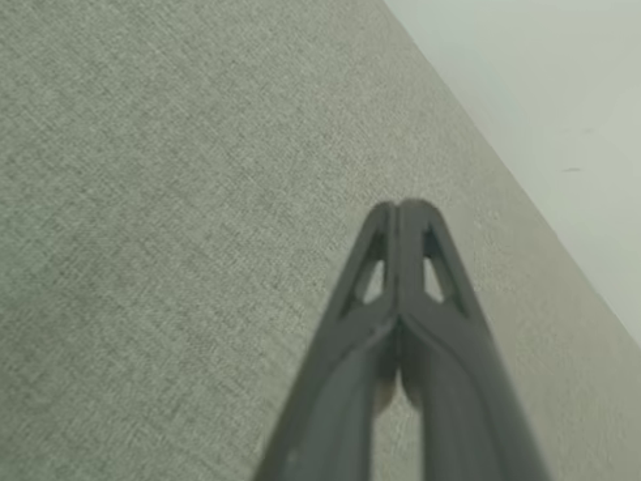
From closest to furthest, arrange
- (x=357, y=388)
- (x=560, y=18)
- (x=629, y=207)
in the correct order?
(x=357, y=388)
(x=560, y=18)
(x=629, y=207)

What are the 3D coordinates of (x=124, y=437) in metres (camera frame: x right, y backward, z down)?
(-0.047, -0.168, 0.047)

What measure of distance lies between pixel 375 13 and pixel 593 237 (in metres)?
0.41

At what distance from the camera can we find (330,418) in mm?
70

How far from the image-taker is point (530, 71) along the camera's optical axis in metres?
0.58

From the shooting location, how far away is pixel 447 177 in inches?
13.77

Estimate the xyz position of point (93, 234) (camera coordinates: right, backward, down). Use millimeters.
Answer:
(-60, -180, -2)

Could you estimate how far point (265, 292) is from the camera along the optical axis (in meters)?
0.21

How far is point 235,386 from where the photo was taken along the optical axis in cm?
19.4

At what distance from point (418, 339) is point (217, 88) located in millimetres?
176

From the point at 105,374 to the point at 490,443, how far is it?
4.98 inches

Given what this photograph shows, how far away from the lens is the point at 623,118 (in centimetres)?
58.6

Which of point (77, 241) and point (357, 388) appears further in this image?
point (77, 241)

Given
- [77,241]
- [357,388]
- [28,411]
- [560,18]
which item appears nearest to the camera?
[357,388]

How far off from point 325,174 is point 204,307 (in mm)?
87

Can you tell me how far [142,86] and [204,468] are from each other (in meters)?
0.12

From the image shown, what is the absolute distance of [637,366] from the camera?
49.6 centimetres

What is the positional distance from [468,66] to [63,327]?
508 millimetres

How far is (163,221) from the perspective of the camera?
0.645 feet

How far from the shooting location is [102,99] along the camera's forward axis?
19.7 cm

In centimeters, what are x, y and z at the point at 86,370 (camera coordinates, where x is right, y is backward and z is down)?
(-5.6, -16.7, 3.1)

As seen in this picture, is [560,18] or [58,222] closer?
[58,222]

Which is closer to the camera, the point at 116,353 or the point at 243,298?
the point at 116,353
